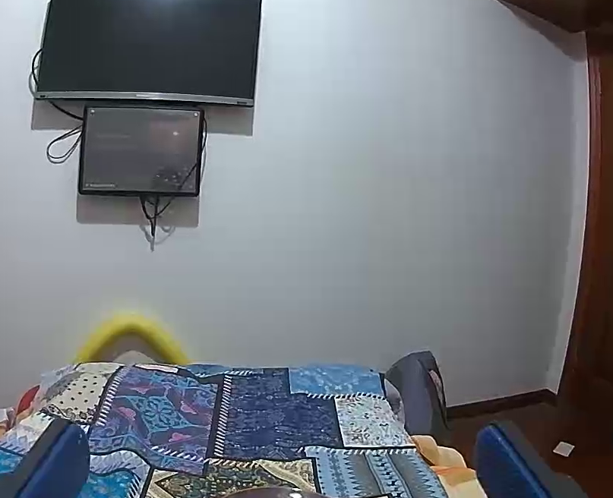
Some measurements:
From where the picture was taken, the spot at (570,313) is about 216 centimetres away.
Measured from the camera, the spot at (188,373) is 88 centimetres away.
The estimated depth of the spot at (406,127) from the camera is 178 centimetres.
Measured from the camera, the spot at (526,351) sits behind the spot at (292,184) by 51 centimetres.
The photo places the spot at (485,1) at a depth of 187 centimetres.
The spot at (590,159) has a depth from the camera of 205 centimetres.
